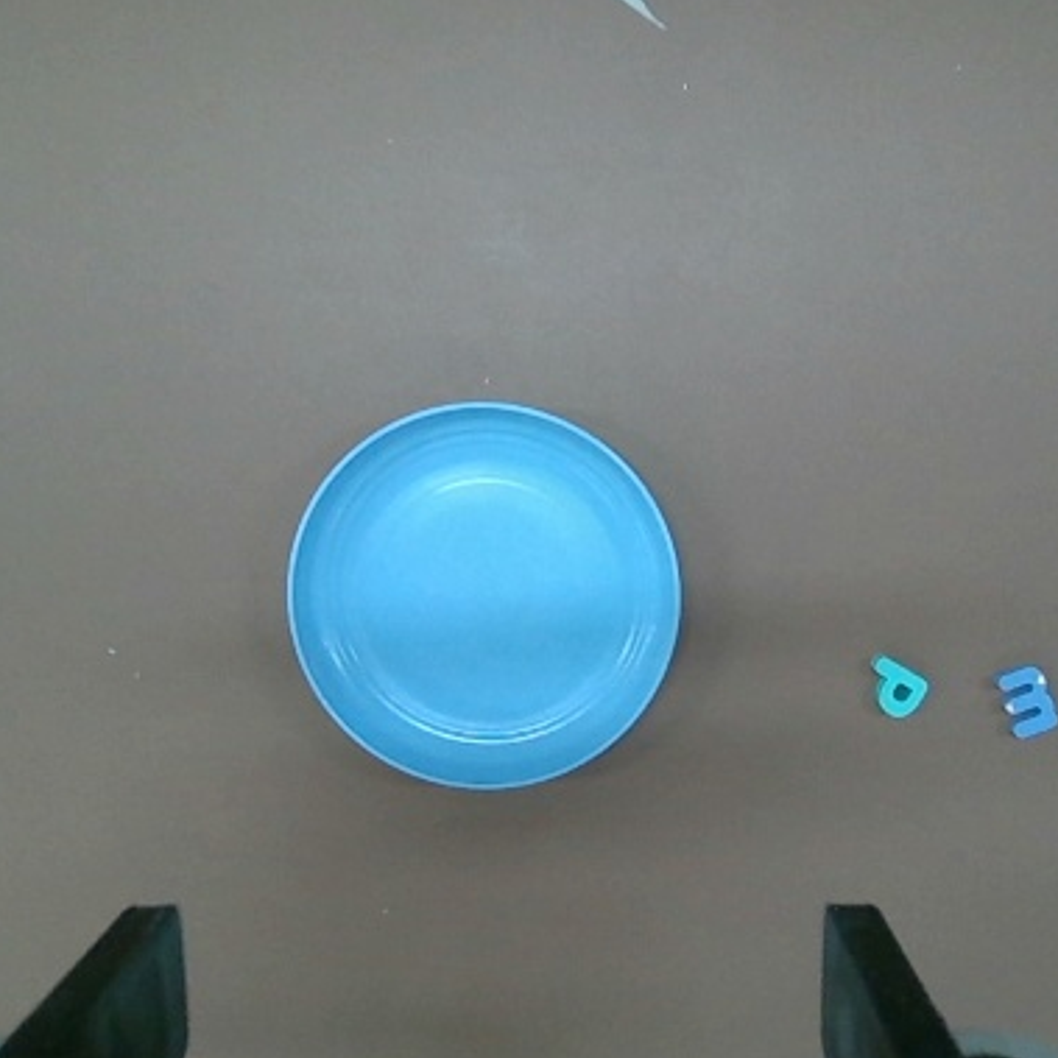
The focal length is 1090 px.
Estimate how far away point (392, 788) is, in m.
0.580
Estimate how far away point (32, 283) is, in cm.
55.2
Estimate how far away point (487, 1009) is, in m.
0.594
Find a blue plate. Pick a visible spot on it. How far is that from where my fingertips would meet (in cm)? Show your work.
Where the fingertips would meet: pixel (507, 929), depth ~ 16.4 cm
Blue plate: pixel (484, 576), depth ~ 56.3 cm
Ahead = object depth - fingertip depth = 56.3 - 16.4 = 39.9 cm
Right of the fingertips ~ -3.7 cm
Down from the fingertips ~ -3.3 cm
Straight-line distance = sqrt(ahead**2 + right**2 + down**2) = sqrt(39.9**2 + (-3.7)**2 + (-3.3)**2) = 40.2 cm
